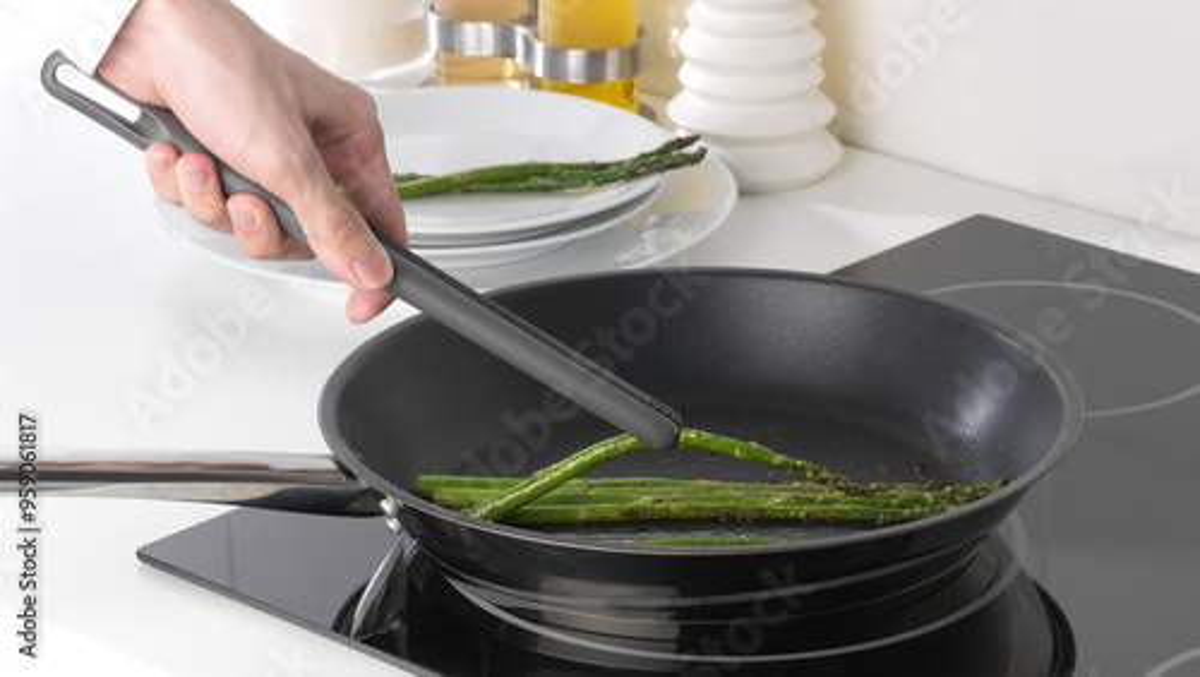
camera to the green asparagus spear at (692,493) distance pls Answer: 94.5 centimetres
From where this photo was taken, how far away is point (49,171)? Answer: 138.8 centimetres
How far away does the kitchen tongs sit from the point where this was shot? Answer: 90.5 centimetres
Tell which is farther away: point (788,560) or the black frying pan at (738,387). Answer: The black frying pan at (738,387)
